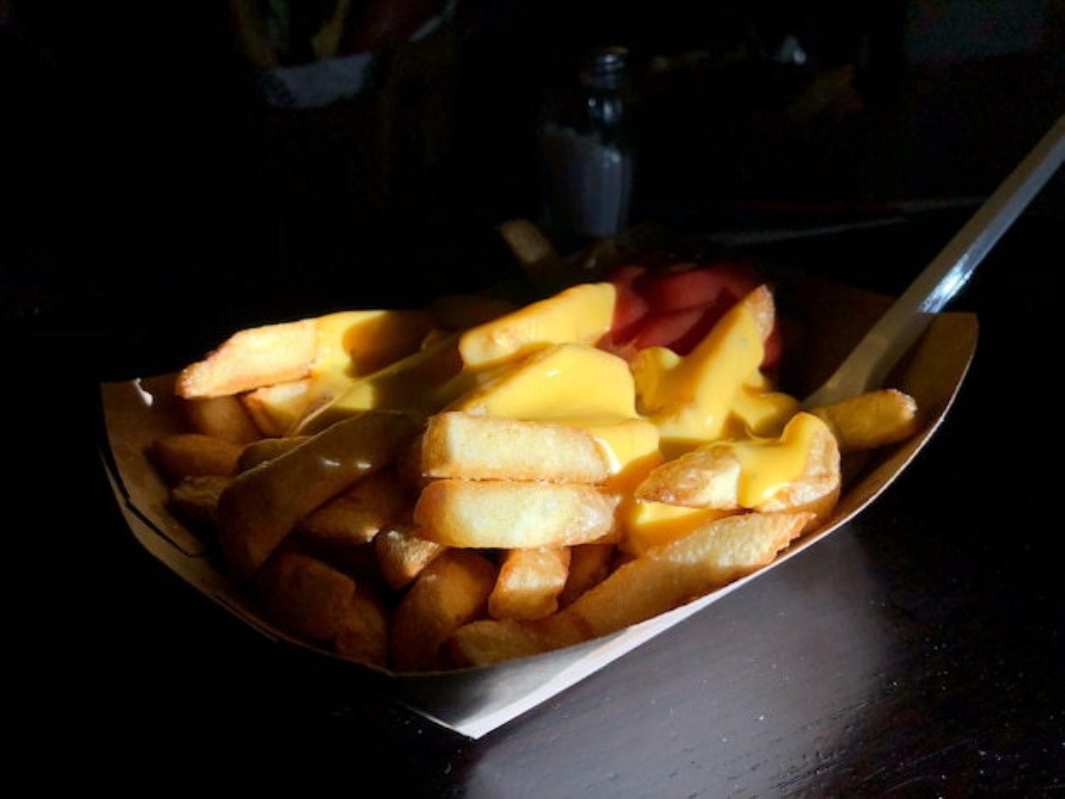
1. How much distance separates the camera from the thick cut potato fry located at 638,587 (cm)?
25.9 cm
